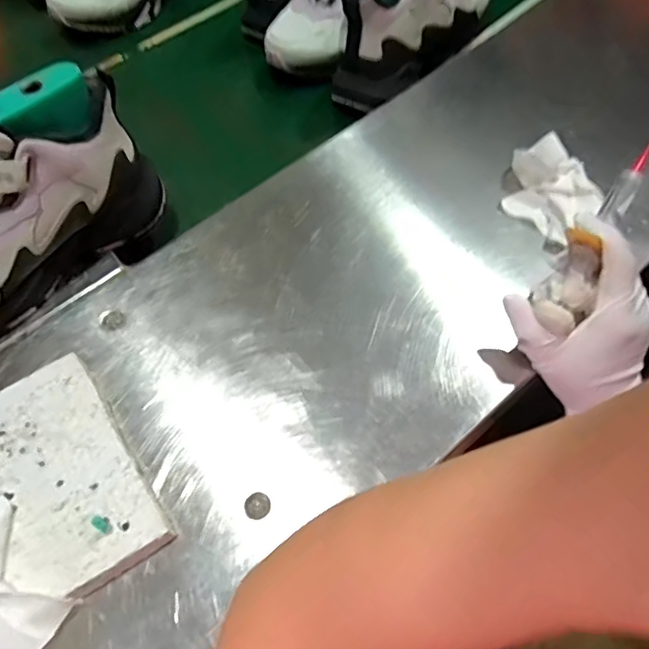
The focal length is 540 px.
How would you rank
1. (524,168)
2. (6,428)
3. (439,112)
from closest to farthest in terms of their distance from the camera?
1. (6,428)
2. (524,168)
3. (439,112)

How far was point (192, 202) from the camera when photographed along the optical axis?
65.2 cm

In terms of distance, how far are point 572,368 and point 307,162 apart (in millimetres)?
395

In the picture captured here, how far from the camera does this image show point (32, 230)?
0.41 metres

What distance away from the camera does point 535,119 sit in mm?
617

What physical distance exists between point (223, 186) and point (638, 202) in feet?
1.47

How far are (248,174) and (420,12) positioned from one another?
0.26 metres

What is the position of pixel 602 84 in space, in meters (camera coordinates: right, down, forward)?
(0.340, -0.294, 0.662)

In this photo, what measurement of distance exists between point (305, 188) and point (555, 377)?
1.234ft

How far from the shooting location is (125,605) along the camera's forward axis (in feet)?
1.11

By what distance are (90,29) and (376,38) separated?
0.39 metres

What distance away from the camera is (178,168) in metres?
0.66

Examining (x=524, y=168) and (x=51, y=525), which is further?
(x=524, y=168)

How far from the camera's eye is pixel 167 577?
34.7 centimetres

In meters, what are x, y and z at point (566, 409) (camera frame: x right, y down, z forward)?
(0.186, 0.066, 0.416)

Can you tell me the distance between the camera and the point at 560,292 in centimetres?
37.9

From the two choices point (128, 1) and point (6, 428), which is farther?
point (128, 1)

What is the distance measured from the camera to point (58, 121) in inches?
15.35

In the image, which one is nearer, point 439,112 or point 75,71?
point 75,71

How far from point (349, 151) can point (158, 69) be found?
0.861 feet

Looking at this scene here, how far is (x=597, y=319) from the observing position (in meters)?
0.37

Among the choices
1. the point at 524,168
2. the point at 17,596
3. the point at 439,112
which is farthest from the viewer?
the point at 439,112

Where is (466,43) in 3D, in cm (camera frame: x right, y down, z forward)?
(17.2, -34.0, 65.4)
